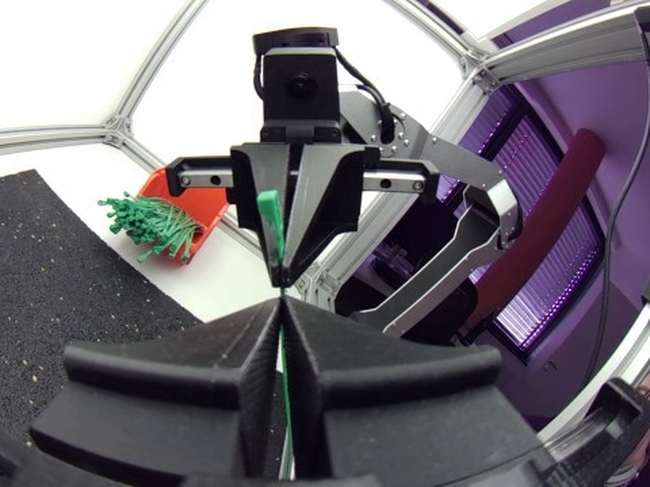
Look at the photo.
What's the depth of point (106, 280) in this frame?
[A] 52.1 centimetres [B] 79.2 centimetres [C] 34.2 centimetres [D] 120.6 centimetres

C

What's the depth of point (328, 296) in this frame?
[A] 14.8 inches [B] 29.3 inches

B

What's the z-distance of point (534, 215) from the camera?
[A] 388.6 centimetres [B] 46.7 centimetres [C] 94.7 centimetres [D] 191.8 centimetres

D

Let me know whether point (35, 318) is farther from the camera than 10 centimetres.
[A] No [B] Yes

B

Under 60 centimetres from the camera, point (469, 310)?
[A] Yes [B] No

B

